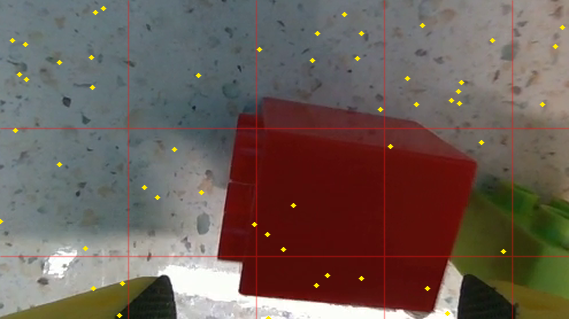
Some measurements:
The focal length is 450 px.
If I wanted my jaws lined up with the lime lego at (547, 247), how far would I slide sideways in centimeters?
right 4.5 cm

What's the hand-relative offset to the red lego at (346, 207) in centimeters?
right 0.5 cm, up 2.6 cm, back 0.3 cm

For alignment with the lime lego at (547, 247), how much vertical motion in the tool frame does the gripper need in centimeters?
up 1.4 cm

